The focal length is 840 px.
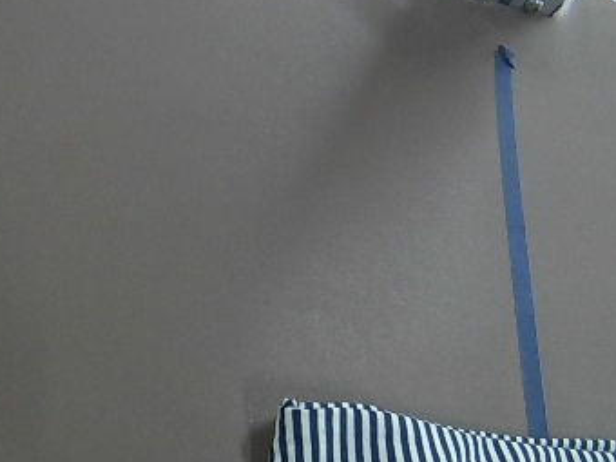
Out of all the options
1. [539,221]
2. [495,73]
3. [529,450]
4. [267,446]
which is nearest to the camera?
[267,446]

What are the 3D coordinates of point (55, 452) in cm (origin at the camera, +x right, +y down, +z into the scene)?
(-9.3, 8.1, 29.8)

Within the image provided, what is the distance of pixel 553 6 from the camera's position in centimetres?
48.4

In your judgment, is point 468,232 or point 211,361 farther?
point 468,232

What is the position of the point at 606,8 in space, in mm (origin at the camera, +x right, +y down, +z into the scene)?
(170, -127, 514)

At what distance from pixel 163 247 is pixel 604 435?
215 mm

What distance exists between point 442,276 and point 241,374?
11.1 cm

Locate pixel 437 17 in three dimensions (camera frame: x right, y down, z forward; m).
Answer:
(0.068, -0.113, 0.465)

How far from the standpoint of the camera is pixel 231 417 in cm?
32.8

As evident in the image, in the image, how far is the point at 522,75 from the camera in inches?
18.43

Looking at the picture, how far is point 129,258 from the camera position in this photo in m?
0.34

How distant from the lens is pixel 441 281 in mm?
392

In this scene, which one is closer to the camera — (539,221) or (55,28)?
(55,28)

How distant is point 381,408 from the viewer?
35.3 centimetres

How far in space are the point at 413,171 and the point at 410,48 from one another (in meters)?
0.07

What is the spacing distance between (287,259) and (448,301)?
0.255 feet

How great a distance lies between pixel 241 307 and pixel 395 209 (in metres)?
0.09

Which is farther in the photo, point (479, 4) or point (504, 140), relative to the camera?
point (479, 4)

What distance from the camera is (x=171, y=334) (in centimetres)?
33.4

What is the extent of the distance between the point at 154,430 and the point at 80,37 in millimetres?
183

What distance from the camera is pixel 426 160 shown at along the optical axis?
1.378ft

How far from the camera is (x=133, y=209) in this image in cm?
35.3

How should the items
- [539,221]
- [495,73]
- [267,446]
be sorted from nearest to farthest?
1. [267,446]
2. [539,221]
3. [495,73]
